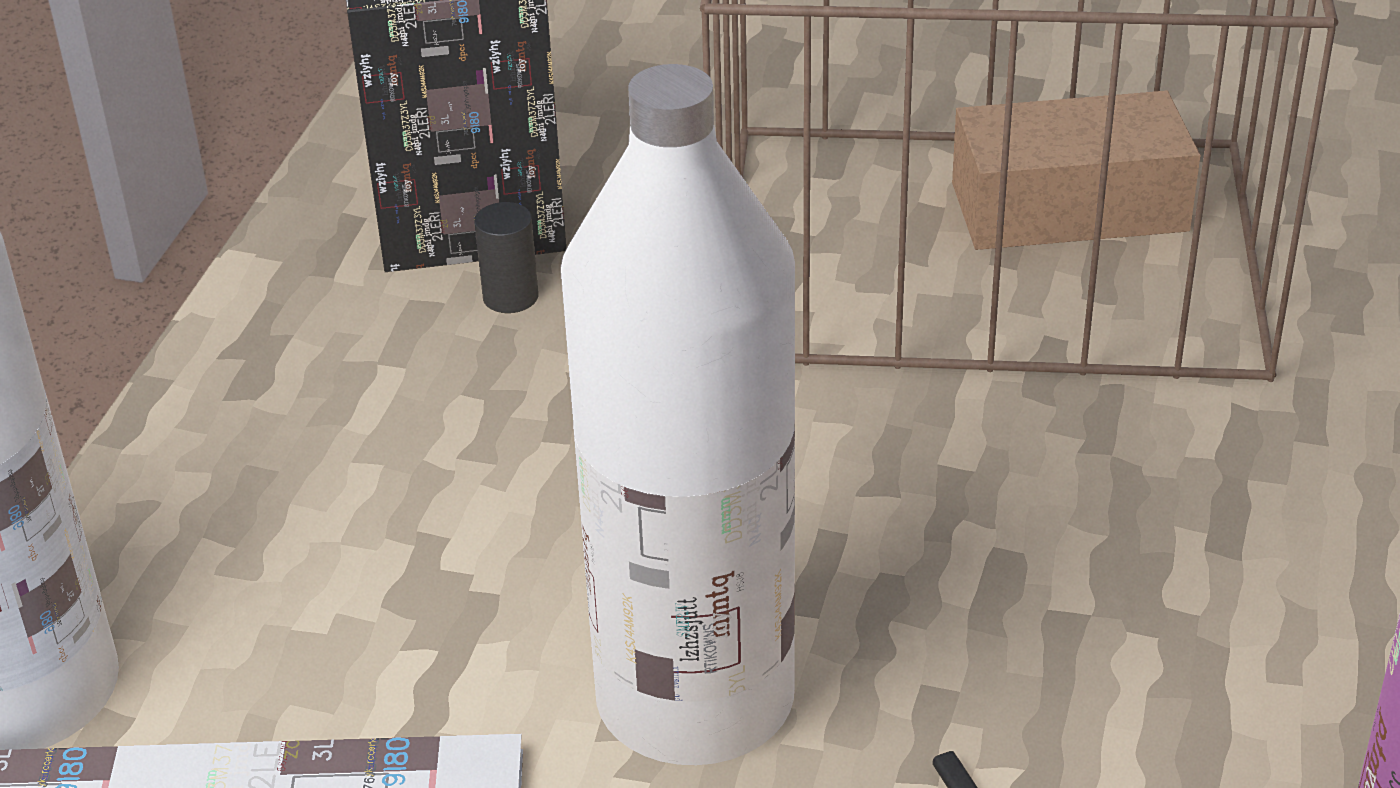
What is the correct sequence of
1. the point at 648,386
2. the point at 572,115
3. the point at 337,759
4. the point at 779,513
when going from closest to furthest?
the point at 648,386
the point at 779,513
the point at 337,759
the point at 572,115

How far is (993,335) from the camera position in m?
1.150

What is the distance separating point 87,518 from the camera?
109.7cm

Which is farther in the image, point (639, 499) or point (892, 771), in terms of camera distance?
point (892, 771)

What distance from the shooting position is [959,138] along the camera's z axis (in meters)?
1.262

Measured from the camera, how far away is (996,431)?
1.129 metres

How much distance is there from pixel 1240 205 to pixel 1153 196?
2.42 inches

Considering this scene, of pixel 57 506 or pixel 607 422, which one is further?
pixel 57 506

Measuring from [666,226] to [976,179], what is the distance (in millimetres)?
447

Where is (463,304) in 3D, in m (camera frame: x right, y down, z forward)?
(-0.127, -0.048, 1.221)

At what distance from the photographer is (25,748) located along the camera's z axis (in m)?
0.980

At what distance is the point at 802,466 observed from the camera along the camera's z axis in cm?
111.3

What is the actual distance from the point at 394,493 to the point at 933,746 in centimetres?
30.1

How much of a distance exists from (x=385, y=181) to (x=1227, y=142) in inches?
19.10

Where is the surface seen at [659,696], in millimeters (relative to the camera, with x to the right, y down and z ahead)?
(-17, 126, 943)

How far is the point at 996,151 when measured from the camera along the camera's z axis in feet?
4.029

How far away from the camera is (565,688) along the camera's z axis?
1.003m
